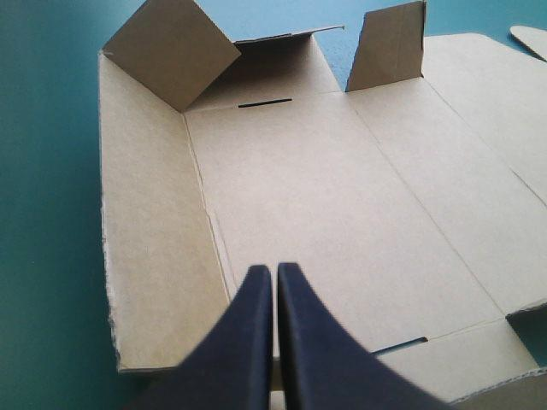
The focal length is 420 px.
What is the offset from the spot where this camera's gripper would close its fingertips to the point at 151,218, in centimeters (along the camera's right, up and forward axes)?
(-7.7, 1.0, 15.2)

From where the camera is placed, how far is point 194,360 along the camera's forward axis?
0.238 ft

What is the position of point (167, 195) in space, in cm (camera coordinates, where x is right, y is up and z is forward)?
(-7.5, -0.8, 31.1)

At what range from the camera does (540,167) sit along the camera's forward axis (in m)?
0.410

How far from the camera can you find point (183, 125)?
16.84 inches

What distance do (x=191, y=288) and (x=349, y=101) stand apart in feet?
0.975

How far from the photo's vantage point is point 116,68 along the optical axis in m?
0.368

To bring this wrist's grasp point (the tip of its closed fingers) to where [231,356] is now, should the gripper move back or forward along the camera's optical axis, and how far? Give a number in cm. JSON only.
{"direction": "back", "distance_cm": 4.7}

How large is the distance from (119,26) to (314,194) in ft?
1.226

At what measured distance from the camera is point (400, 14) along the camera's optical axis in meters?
0.434

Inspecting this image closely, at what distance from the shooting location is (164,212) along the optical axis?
0.291 m

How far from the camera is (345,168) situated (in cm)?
39.5

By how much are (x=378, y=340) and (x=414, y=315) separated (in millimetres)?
34

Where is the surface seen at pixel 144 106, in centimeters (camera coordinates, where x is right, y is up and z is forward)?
(-11.0, 6.8, 37.2)

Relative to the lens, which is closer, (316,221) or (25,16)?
(316,221)

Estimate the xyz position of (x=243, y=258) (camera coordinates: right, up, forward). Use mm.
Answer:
(-20, -56, 318)

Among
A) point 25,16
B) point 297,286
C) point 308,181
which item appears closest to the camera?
point 297,286

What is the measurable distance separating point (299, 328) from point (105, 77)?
0.311m

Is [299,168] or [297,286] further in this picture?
[299,168]

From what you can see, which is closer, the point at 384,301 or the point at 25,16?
the point at 384,301

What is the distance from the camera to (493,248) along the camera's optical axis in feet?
1.109

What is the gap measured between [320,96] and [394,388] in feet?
1.429

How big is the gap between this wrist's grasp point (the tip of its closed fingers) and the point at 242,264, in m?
0.198

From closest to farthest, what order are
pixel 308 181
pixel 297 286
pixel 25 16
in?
pixel 297 286
pixel 308 181
pixel 25 16

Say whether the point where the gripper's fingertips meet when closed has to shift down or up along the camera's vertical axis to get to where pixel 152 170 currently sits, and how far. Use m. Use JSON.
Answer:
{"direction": "up", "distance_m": 0.042}

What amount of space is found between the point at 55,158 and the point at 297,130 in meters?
0.228

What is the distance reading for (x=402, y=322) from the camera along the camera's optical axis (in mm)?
289
